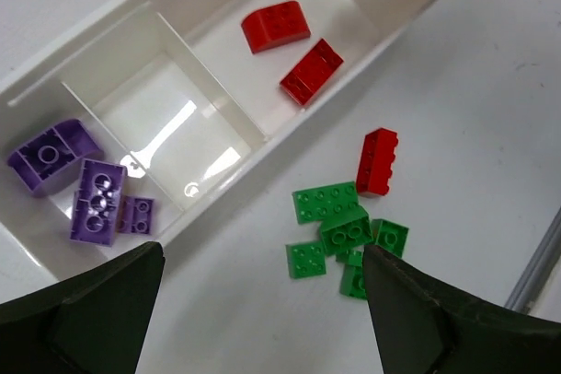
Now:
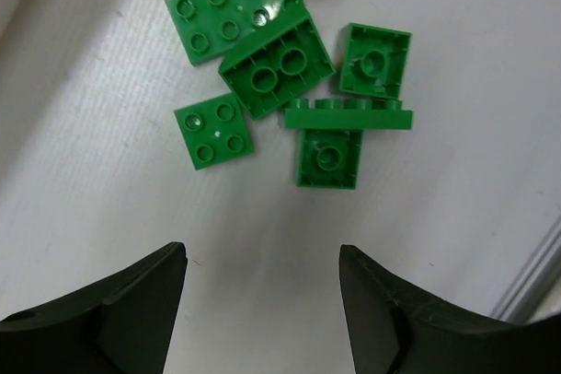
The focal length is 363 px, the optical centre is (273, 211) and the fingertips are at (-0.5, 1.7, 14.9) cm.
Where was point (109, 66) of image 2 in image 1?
[255, 216]
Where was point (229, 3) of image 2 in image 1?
[324, 198]
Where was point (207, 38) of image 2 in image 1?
[311, 212]
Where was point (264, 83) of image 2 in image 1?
[337, 239]
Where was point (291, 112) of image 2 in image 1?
[352, 257]
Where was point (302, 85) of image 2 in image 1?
[354, 243]
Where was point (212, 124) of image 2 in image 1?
[308, 255]
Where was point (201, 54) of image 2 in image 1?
[307, 220]
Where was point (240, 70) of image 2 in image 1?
[328, 232]
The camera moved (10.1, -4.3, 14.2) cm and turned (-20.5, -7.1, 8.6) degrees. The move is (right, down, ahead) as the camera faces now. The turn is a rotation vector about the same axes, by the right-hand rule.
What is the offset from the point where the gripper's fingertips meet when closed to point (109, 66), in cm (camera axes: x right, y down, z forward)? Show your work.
Same point in image 1: (255, 216)
Lens distortion: small
Without the rotation = (255, 216) rotated by (20.5, 7.1, -8.6) degrees = (291, 81)
Disparity in x = 291 − 109 = 182 px
Pixels from centre = 291 − 273 = 18 px
Depth = (focal length × move right − pixels from centre × move ahead) / disparity = (363 × 10.1 − 18 × 14.2) / 182 = (3666.3 − 255.6) / 182 = 3410.7 / 182 = 18.7 cm
Right of the camera = (x − centre x) × depth / focal length = (109 − 273) × 18.7 / 363 = -8.4 cm
Down from the camera = (y − centre y) × depth / focal length = (66 − 211) × 18.7 / 363 = -7.5 cm
From the fingertips = (right, down, depth) − fingertips = (-8.4, -7.5, 18.7) − (-0.5, 1.7, 14.9) = (-7.9, -9.2, 3.8) cm
Between the fingers? no
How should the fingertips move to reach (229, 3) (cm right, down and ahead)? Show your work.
Same point in image 1: (324, 198)
Lens distortion: small
Without the rotation = (324, 198) rotated by (20.5, 7.1, -8.6) degrees = (364, 46)
Disparity in x = 364 − 229 = 135 px
Pixels from centre = 364 − 273 = 91 px
Depth = (focal length × move right − pixels from centre × move ahead) / disparity = (363 × 10.1 − 91 × 14.2) / 135 = (3666.3 − 1292.2) / 135 = 2374.1 / 135 = 17.6 cm
Right of the camera = (x − centre x) × depth / focal length = (229 − 273) × 17.6 / 363 = -2.1 cm
Down from the camera = (y − centre y) × depth / focal length = (3 − 211) × 17.6 / 363 = -10.1 cm
From the fingertips = (right, down, depth) − fingertips = (-2.1, -10.1, 17.6) − (-0.5, 1.7, 14.9) = (-1.6, -11.8, 2.7) cm
Between the fingers? no
